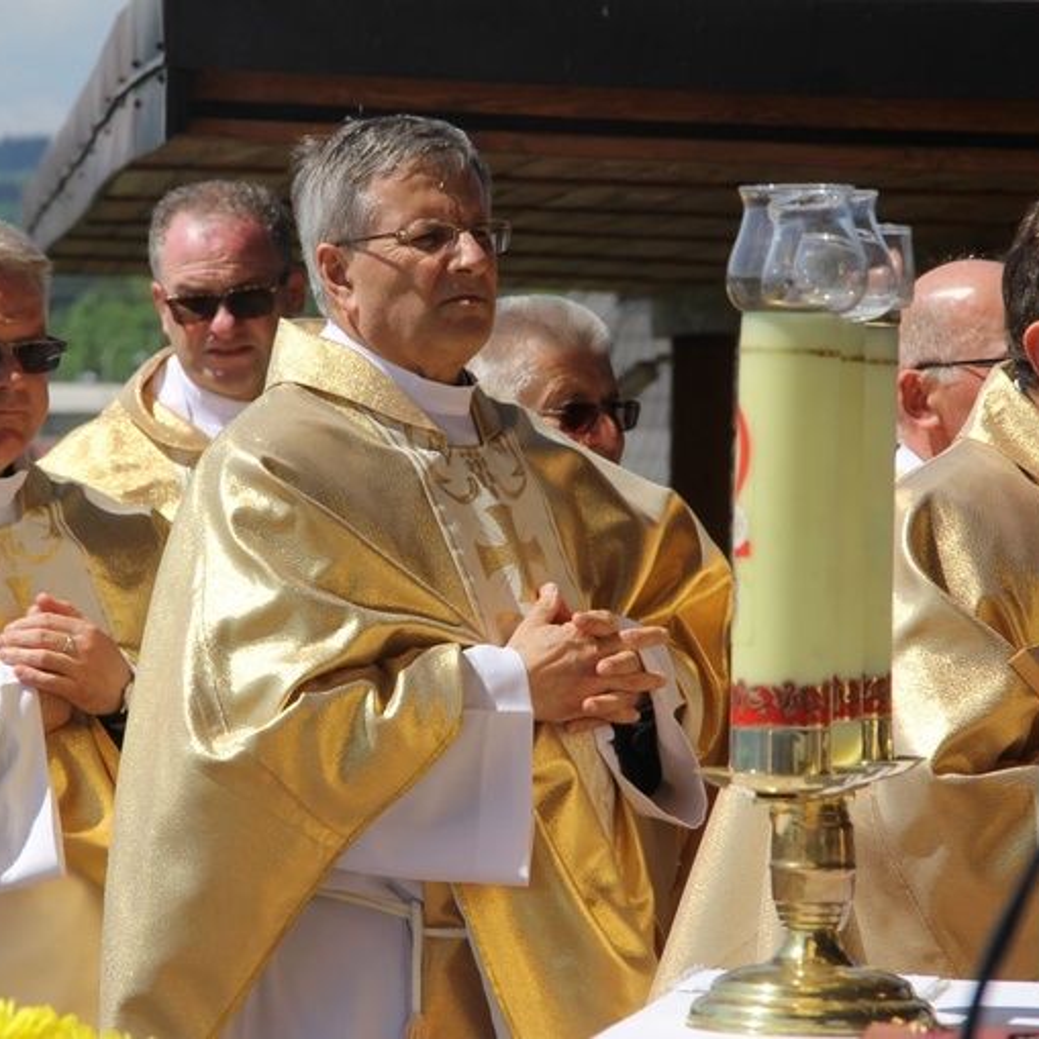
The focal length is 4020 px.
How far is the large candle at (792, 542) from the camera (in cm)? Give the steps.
Edges: (792, 312), (780, 775)
Physical span: about 38.3 cm
Apparent span = sqrt((792 - 780)^2 + (775 - 312)^2) = 463 px
Depth = focal length * physical span / apparent span = 4020 * 38.3 / 463 = 332.5 cm
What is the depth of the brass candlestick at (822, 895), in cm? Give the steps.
Edges: (810, 776), (810, 1036)
Physical span: about 21.7 cm
Apparent span = 1036 - 776 = 260 px
Depth = focal length * physical span / apparent span = 4020 * 21.7 / 260 = 335.5 cm
